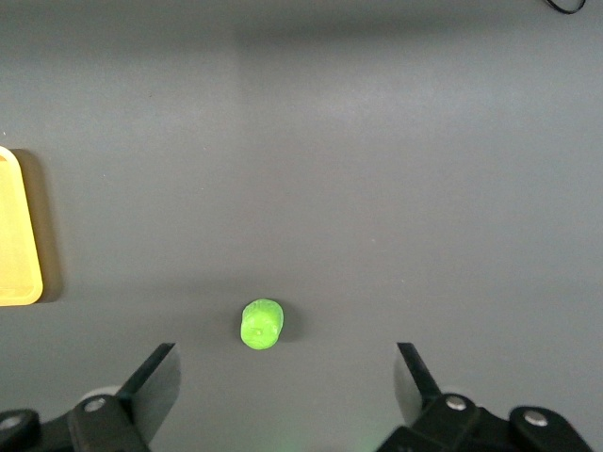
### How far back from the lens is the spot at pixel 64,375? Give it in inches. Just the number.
25.9

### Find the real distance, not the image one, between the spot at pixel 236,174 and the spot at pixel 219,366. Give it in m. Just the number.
0.342

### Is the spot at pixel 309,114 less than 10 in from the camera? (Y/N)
N

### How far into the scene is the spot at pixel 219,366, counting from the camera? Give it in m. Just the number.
0.647

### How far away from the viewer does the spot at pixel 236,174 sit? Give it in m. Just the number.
0.585

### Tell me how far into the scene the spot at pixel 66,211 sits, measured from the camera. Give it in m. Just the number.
0.604

